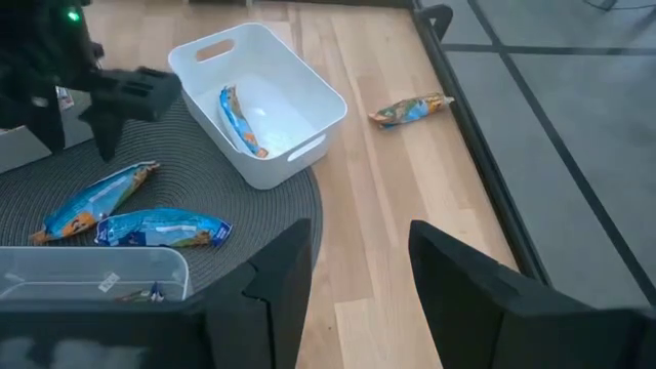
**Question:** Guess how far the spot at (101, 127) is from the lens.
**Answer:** Approximately 0.283 m.

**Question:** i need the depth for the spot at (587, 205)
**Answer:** Approximately 1.618 m.

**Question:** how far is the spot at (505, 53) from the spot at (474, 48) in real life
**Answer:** Approximately 0.224 m.

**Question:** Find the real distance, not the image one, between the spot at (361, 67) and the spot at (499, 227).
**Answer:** Approximately 0.328 m.

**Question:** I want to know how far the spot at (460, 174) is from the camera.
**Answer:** Approximately 0.476 m.

